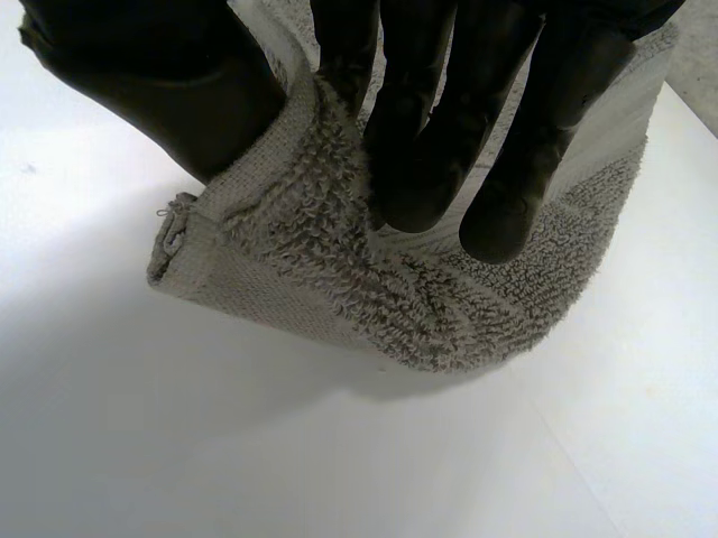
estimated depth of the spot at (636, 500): 175 mm.
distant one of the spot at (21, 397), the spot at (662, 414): The spot at (662, 414).
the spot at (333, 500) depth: 126 mm.
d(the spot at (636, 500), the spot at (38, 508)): 203 mm.
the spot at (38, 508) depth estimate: 104 mm.
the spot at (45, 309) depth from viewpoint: 124 mm.
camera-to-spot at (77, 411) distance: 115 mm.
